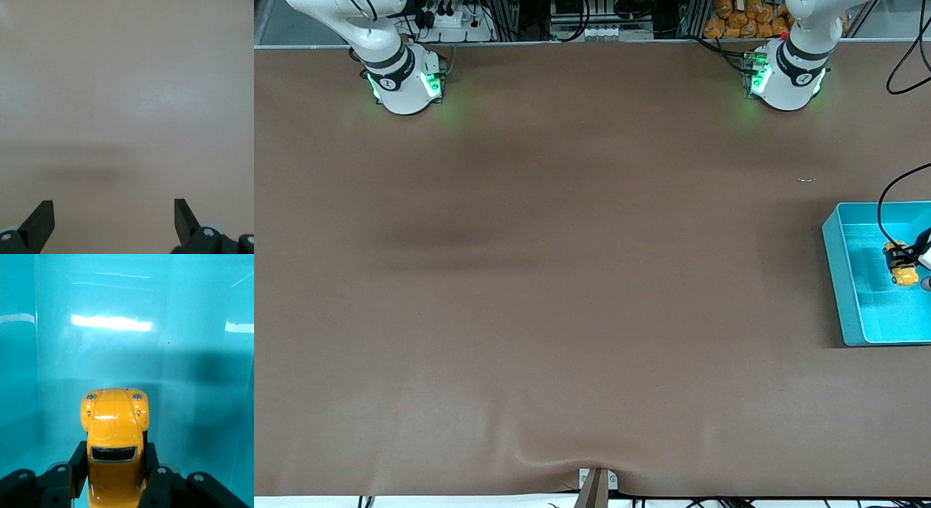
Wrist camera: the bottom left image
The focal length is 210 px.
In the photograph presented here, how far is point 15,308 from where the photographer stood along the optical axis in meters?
0.175

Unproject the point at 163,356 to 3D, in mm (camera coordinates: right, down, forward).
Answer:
(37, -25, 207)

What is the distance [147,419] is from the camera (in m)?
0.140

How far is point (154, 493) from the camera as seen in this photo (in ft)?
0.295

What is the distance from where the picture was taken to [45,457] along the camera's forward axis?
0.238m

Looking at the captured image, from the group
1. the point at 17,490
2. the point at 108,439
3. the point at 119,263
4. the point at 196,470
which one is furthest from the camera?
the point at 196,470

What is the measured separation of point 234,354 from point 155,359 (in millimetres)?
77

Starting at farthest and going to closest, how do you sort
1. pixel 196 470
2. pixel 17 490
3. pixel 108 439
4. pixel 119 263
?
pixel 196 470 > pixel 119 263 > pixel 108 439 > pixel 17 490

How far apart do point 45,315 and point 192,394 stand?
0.559ft

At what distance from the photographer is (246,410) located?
0.675ft

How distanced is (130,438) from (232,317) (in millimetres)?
153

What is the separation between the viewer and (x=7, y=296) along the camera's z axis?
0.539 feet

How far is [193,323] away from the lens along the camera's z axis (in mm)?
198

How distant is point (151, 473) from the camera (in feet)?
0.382

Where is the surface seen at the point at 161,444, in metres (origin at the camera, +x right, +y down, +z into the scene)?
(0.038, 0.070, 0.225)

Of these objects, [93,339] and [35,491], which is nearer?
[35,491]

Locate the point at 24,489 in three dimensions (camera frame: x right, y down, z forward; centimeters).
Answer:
(-5.1, 5.5, 10.2)

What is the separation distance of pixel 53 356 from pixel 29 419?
2.68 inches

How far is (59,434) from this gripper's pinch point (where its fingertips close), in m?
0.097

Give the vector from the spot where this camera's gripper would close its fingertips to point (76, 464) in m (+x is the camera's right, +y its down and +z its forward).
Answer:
(-0.023, -0.013, -0.039)

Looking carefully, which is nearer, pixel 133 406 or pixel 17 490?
pixel 17 490

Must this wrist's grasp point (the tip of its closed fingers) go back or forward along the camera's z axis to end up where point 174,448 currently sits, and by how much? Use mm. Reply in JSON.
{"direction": "forward", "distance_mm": 61}

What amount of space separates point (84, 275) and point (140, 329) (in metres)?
0.075

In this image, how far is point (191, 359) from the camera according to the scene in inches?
8.06

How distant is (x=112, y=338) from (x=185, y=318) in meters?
0.074

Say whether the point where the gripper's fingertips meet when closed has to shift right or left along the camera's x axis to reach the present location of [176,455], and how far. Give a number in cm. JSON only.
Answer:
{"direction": "right", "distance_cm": 6.3}
